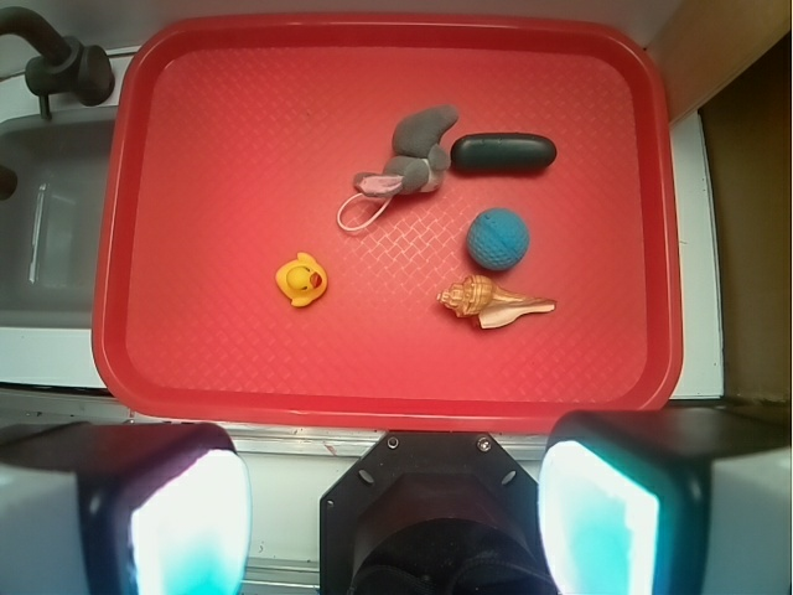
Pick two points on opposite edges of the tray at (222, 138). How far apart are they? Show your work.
Actual size ≈ 41.3 cm
Edge pixels: (104, 216), (675, 228)
Size in the image = √((675 - 104)² + (228 - 216)²) = 571 px
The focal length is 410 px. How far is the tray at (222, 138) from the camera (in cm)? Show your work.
Distance = focal length × actual size / size in the image = 410 × 41.3 / 571 = 29.7 cm
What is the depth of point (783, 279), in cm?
23.9
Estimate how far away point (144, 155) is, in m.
0.307
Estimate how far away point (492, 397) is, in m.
0.285
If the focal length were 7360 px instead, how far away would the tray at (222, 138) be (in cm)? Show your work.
Distance = focal length × actual size / size in the image = 7360 × 41.3 / 571 = 532.3 cm
